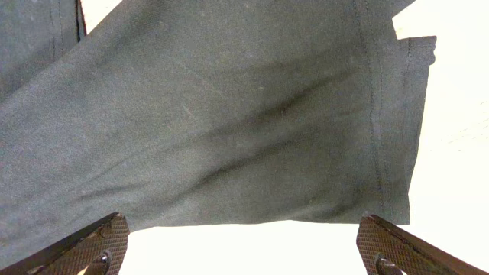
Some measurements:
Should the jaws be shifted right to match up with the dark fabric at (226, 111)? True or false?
false
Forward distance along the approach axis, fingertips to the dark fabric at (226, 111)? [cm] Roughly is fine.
12
